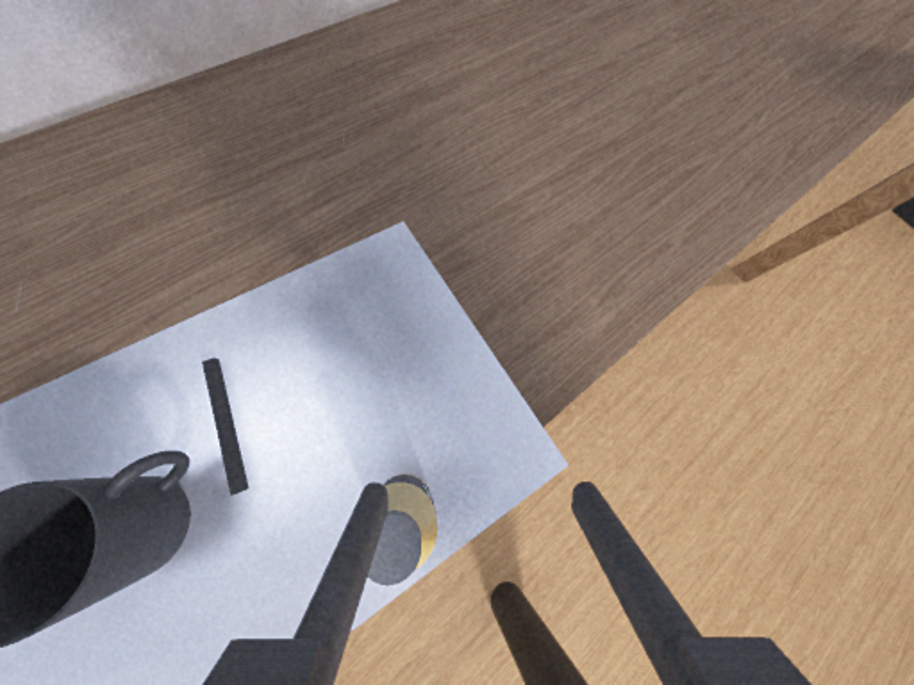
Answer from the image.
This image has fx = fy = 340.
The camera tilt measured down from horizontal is 71°.
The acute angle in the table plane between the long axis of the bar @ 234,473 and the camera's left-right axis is 67°.
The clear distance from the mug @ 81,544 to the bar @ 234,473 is 0.022m.
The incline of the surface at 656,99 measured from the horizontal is 0°.
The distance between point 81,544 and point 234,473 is 0.116m.
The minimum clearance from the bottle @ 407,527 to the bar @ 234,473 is 0.108m.
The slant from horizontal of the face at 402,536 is 0°.
